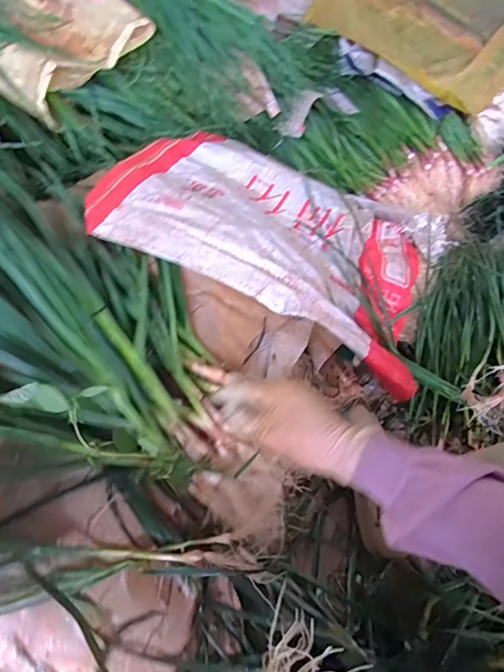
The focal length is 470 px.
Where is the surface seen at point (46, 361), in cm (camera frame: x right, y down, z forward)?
(-22.4, 2.8, 51.8)

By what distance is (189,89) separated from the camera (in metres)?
1.097

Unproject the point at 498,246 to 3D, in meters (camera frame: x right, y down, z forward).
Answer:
(0.537, -0.196, 1.034)

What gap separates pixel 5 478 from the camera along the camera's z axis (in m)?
0.511

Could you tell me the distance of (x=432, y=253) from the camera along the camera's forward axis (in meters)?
0.919

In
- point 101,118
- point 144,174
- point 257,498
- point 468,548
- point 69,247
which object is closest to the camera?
point 468,548

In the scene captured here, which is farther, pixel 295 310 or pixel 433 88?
pixel 433 88

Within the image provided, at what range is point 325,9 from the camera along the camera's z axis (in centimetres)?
127.3

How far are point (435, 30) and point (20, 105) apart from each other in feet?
3.313

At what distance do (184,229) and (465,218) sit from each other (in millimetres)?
832

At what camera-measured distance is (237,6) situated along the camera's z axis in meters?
1.106

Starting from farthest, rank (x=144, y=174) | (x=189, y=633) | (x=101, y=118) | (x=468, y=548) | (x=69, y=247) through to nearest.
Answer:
1. (x=101, y=118)
2. (x=144, y=174)
3. (x=69, y=247)
4. (x=189, y=633)
5. (x=468, y=548)

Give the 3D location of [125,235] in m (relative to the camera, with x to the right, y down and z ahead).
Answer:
(-0.174, -0.138, 0.653)

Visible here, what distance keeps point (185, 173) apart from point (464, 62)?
2.747 feet

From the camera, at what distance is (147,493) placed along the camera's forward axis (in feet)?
1.780

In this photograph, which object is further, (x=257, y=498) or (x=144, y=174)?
(x=144, y=174)

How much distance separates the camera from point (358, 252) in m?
0.823

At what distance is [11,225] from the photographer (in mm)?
629

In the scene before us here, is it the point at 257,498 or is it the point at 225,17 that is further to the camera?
the point at 225,17

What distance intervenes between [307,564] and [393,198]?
0.772m

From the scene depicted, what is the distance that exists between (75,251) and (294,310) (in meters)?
0.305

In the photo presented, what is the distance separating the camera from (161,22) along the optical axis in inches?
42.00

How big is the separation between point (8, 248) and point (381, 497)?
0.523m
